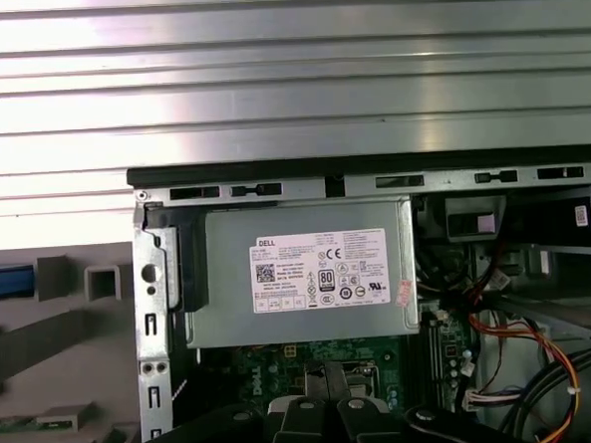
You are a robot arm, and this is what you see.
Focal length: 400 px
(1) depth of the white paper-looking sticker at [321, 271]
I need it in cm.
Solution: 22.2
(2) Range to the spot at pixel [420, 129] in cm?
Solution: 38.6
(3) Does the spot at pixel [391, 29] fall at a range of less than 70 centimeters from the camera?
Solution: yep
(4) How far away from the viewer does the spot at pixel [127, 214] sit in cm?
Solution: 38.0
